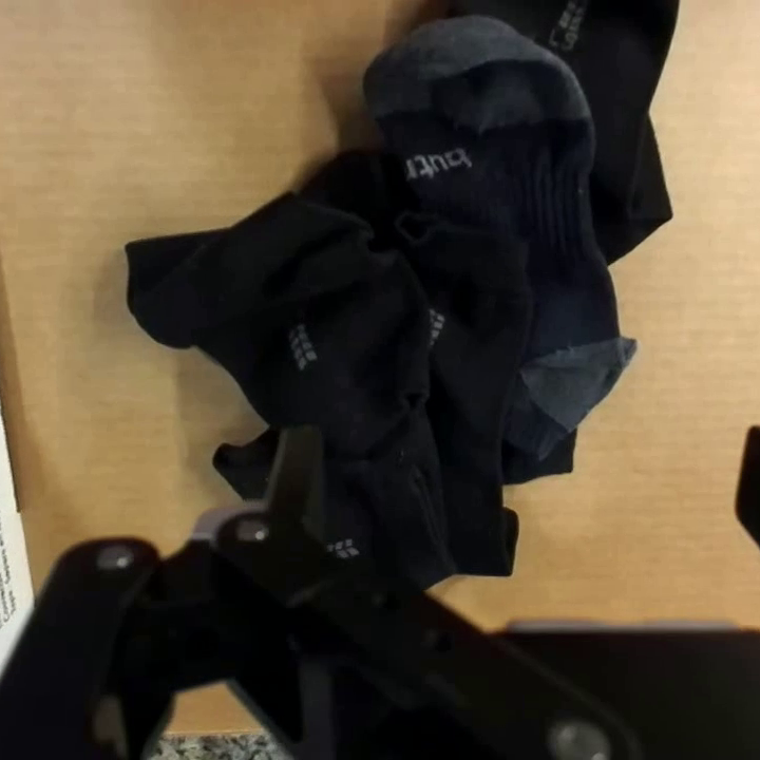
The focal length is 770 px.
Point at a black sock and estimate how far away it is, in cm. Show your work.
Pixel: (296, 304)
Edges: (271, 424), (423, 295)
Size in pixels = sqrt((423 - 271)^2 + (424 - 295)^2) = 199 px
Actual size: about 7.2 cm
Distance = focal length * actual size / size in pixels = 770 * 7.2 / 199 = 27.9 cm
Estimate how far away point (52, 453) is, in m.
0.331
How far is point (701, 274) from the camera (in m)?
0.321
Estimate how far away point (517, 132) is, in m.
0.279
